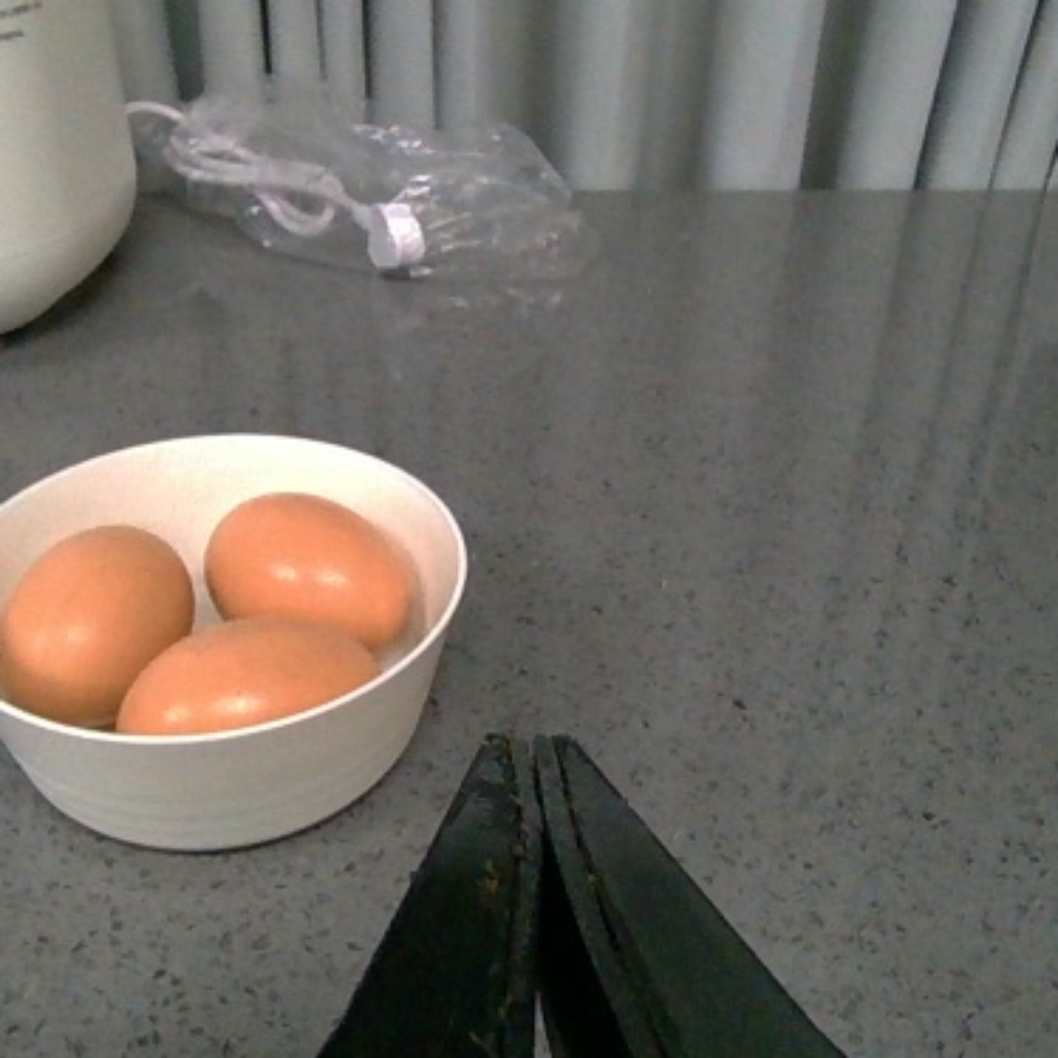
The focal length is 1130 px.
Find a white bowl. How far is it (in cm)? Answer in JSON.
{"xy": [247, 785], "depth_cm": 21.9}
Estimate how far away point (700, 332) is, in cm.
48.4
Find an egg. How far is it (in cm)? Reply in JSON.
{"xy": [247, 671], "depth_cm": 22.5}
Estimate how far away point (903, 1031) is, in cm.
20.5
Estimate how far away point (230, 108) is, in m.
0.622
